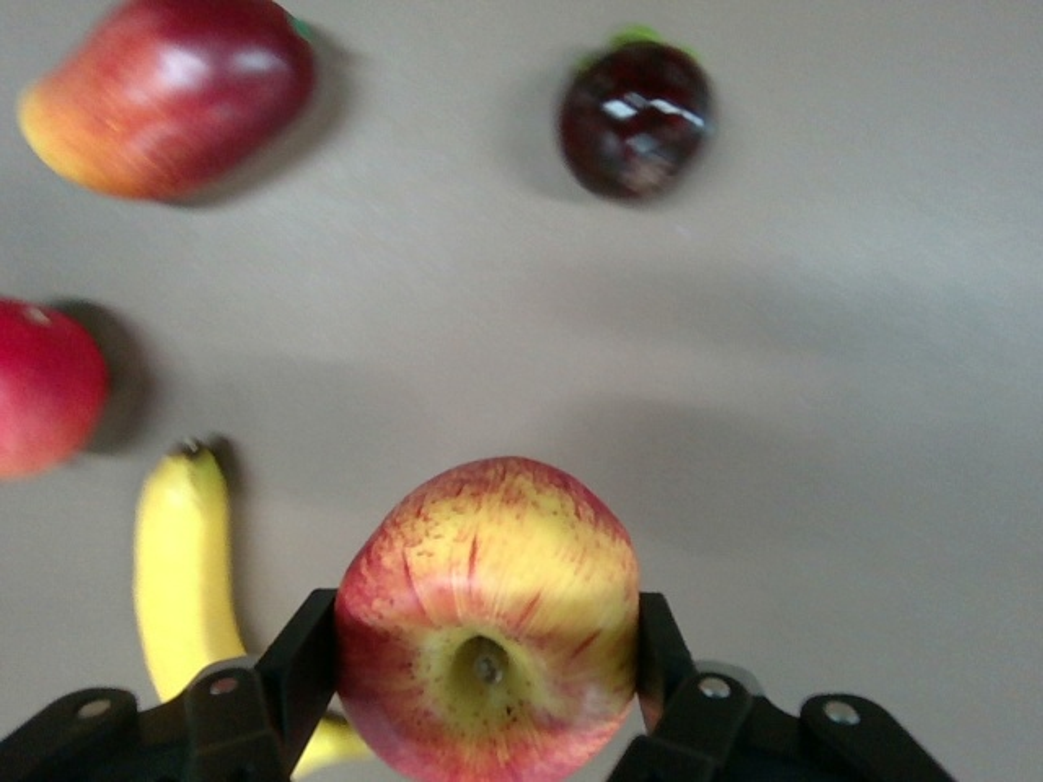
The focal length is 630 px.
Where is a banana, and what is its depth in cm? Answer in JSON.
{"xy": [183, 541], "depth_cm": 29.4}
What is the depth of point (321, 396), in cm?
31.1
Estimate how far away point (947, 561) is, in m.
0.316
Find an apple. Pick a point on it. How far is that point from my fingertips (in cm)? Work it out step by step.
Where the fingertips would meet: pixel (487, 636), depth ≈ 16.4 cm
Apple: pixel (486, 610), depth ≈ 12.4 cm
Ahead = object depth - fingertip depth = 12.4 - 16.4 = -4.0 cm
Right of the fingertips ≈ 0.2 cm
Down from the fingertips ≈ -2.0 cm
Distance = sqrt(ahead^2 + right^2 + down^2) = sqrt((-4.0)^2 + 0.2^2 + (-2.0)^2) = 4.5 cm
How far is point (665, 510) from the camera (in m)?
0.316
